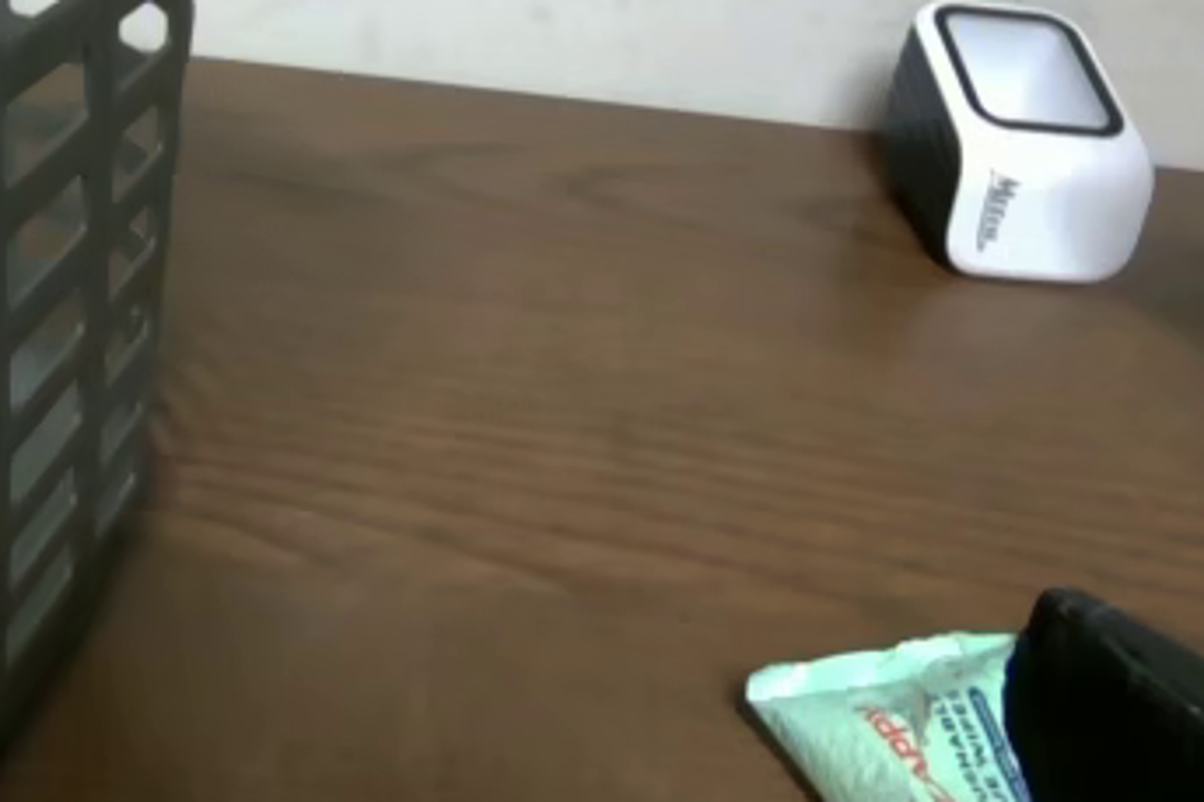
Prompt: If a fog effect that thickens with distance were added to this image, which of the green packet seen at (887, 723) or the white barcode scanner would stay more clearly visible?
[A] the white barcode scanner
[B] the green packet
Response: B

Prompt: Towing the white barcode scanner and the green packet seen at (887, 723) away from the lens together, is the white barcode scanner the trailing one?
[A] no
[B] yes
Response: A

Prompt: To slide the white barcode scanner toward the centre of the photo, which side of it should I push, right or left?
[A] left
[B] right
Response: B

